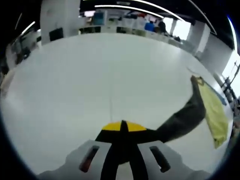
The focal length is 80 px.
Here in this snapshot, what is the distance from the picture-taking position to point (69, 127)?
11.0cm

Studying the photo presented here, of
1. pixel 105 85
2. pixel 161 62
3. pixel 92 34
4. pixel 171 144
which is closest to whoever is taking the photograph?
pixel 171 144

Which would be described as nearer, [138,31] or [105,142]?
[105,142]

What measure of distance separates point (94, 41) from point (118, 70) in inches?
13.06

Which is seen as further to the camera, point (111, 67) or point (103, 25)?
point (103, 25)

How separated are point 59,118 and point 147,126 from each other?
0.543 feet

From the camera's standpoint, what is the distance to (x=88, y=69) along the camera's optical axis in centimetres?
21.5

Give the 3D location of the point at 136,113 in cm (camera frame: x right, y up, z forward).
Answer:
(3.0, -4.4, 14.5)

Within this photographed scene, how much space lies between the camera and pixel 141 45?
43.0cm

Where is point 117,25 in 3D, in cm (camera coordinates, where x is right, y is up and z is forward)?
(-8.5, 159.2, 152.1)

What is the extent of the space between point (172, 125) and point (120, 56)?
0.28 m

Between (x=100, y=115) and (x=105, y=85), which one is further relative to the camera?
(x=105, y=85)

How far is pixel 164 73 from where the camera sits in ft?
0.81

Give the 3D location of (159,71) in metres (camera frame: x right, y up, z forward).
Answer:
(0.139, 0.066, 0.253)

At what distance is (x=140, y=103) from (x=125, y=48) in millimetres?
299

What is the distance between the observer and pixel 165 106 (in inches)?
6.33

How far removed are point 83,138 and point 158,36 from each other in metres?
2.52

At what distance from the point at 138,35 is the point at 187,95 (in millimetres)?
2831

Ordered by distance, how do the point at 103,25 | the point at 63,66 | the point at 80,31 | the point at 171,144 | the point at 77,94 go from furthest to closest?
the point at 80,31 > the point at 103,25 > the point at 63,66 > the point at 77,94 > the point at 171,144

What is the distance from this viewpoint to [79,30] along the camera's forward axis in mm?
1825

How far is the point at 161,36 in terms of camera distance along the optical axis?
1701 millimetres

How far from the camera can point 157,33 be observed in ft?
5.42

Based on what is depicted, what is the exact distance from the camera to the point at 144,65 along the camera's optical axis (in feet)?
0.86
